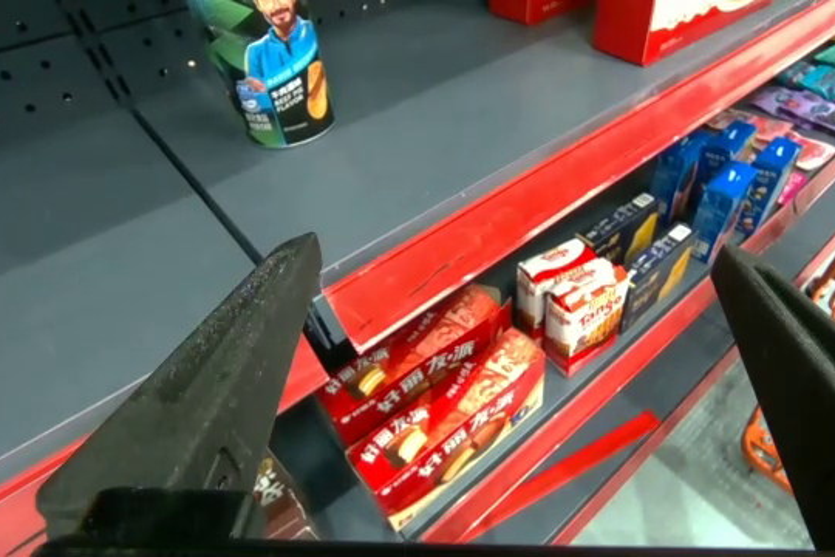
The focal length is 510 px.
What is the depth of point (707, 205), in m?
0.742
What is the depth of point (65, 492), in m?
0.066
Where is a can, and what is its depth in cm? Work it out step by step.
Pixel: (262, 36)
Opposite edges: (225, 78), (317, 47)
Size in the image = √((317 − 225)² + (78 − 47)²) = 97 px
Actual size ≈ 5.8 cm
Depth = focal length × actual size ÷ size in the image = 510 × 5.8 ÷ 97 = 30.5 cm
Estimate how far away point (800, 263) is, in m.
1.163
